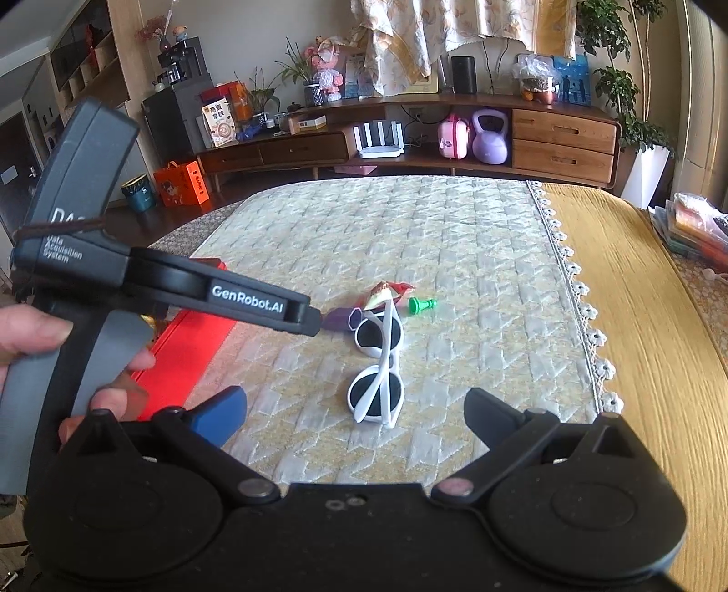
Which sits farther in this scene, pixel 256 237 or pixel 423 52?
pixel 423 52

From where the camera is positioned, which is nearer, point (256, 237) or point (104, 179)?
point (104, 179)

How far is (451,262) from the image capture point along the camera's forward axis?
0.363 meters

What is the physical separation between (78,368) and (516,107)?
1.629m

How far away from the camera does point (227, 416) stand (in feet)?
0.351

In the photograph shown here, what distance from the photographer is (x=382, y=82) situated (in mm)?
1506

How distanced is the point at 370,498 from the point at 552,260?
1.216ft

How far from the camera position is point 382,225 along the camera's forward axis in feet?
1.469

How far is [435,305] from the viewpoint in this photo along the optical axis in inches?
12.40

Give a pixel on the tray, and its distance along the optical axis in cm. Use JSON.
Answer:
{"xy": [181, 350], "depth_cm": 27.0}

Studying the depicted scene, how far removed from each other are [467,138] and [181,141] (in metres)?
1.933

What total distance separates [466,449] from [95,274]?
230mm

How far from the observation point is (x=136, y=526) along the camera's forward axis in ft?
0.127

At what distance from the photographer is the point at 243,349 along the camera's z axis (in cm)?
31.3

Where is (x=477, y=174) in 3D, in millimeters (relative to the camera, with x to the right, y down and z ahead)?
(626, -709, 1583)

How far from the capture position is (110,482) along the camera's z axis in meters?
0.047

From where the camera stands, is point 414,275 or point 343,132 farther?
point 343,132

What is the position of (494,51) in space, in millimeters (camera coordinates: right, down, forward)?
(706, -1338, 1259)
